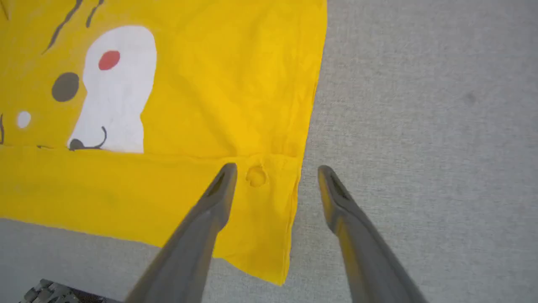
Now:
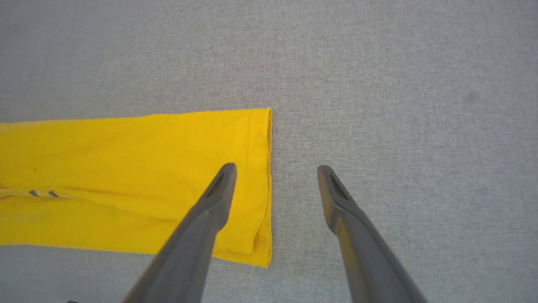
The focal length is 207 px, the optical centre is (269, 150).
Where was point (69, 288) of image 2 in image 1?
[54, 271]
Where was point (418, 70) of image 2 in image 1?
[475, 75]
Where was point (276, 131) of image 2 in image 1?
[316, 121]
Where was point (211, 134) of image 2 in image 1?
[241, 115]
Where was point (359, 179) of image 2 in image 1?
[401, 185]
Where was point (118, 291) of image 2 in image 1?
[113, 279]
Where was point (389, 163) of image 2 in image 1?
[434, 171]
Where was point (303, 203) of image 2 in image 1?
hidden
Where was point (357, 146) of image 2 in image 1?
[403, 149]
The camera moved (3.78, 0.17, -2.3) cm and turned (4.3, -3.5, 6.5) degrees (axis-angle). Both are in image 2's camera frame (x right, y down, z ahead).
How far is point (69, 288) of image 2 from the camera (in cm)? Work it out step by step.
In image 1: (54, 271)
Lens distortion: too large to triangulate
Depth ≈ 21.0 cm
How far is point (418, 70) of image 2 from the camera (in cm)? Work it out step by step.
In image 1: (475, 75)
Lens distortion: too large to triangulate
Depth ≈ 17.6 cm
